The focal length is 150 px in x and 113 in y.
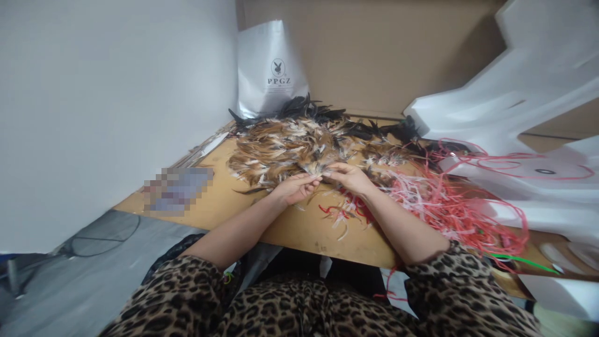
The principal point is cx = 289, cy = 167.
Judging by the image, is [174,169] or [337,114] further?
[337,114]

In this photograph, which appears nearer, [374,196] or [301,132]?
[374,196]

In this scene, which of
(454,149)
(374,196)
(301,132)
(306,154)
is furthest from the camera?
(454,149)

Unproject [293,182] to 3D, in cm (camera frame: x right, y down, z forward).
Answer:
(0.8, 4.4, 32.4)

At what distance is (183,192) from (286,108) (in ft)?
1.624

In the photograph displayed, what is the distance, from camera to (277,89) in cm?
51.1

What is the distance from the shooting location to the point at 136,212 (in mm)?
346

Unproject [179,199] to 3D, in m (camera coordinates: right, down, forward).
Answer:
(-0.289, 0.112, 0.384)

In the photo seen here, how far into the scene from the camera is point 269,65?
455 millimetres

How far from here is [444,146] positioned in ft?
1.718

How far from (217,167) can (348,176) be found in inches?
14.45

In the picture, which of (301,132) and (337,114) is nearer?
(301,132)

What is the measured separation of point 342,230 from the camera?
0.324m

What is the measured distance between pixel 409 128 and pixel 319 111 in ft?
1.268

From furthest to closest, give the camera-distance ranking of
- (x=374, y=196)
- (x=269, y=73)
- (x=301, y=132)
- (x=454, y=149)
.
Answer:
(x=454, y=149) > (x=269, y=73) > (x=301, y=132) > (x=374, y=196)

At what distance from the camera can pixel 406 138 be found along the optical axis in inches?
23.31

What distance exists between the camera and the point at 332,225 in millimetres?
333

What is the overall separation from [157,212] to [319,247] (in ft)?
1.255

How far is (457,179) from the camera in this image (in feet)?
1.464

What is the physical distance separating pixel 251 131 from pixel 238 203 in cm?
30.9

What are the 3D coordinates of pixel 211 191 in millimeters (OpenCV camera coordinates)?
(-233, 95, 434)

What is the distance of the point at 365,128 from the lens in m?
0.617

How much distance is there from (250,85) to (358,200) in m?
0.602
